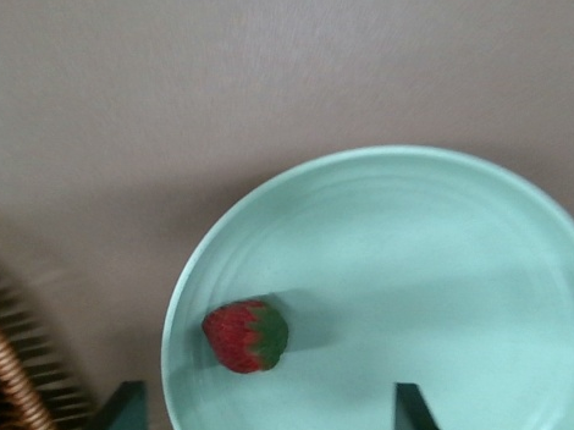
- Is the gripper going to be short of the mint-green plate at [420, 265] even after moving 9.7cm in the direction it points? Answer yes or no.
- no
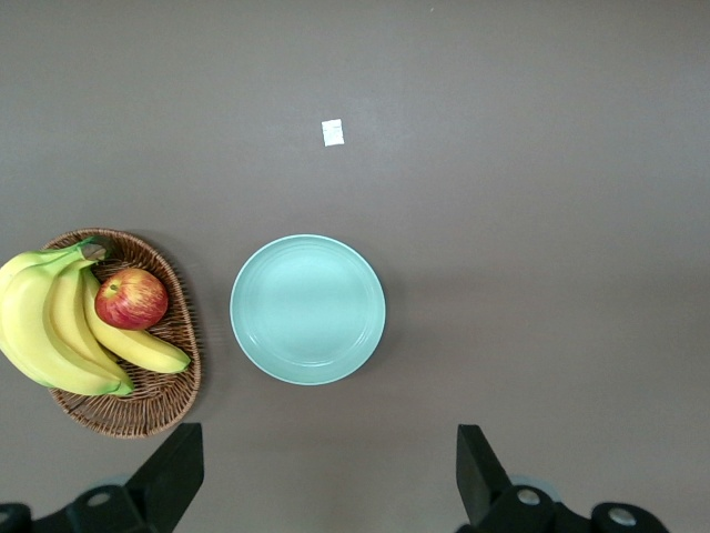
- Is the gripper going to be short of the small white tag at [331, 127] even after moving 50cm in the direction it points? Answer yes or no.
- no
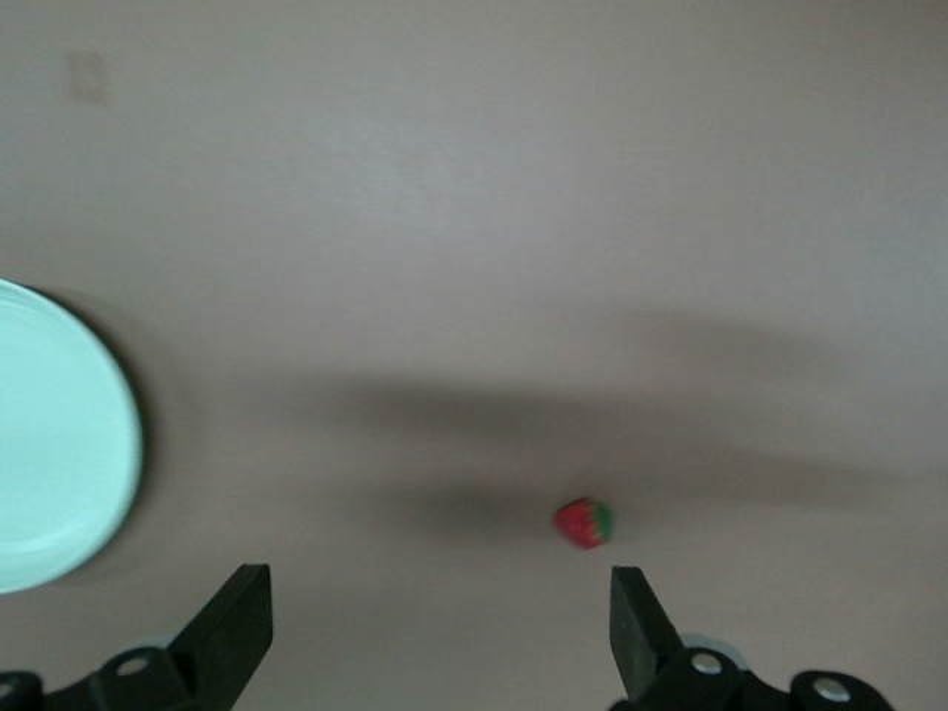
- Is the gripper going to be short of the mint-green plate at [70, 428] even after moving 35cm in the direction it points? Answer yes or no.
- no
